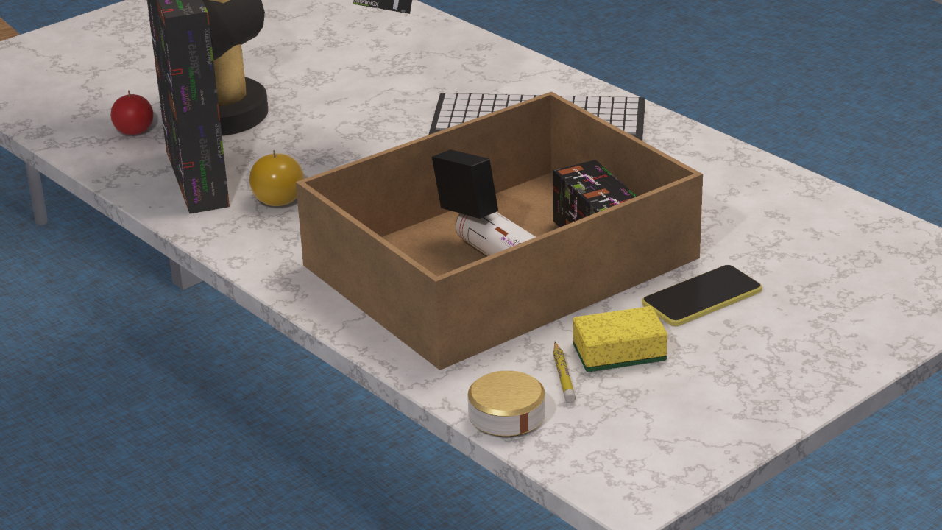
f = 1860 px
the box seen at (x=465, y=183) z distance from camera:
230 centimeters
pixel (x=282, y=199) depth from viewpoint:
245 centimeters
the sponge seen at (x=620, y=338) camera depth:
211 centimeters
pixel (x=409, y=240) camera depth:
239 centimeters
